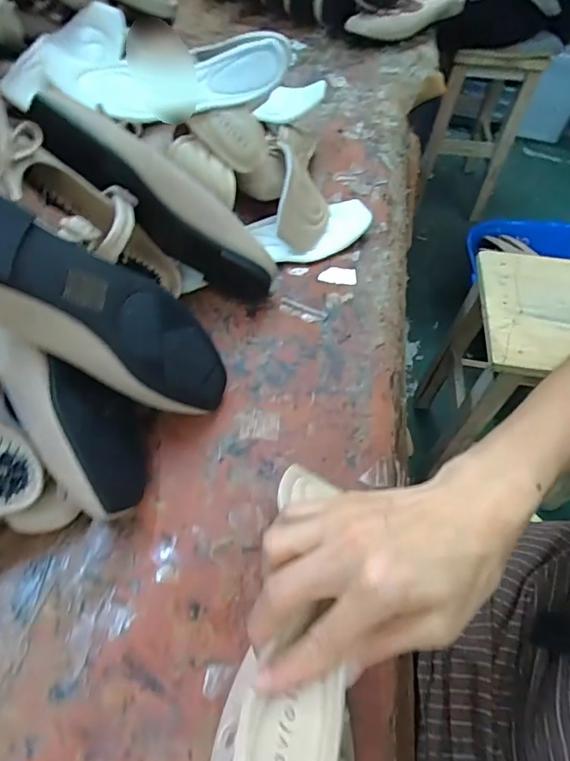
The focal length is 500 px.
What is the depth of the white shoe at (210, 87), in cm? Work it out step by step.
Opposite edges: (98, 103), (289, 57)
Physical size across the line of sight ≈ 19.6 cm
Size in pixels = √((289 - 98)² + (103 - 57)²) = 196 px
Distance from the camera = focal length × physical size / size in pixels = 500 × 19.6 / 196 = 50.0 cm
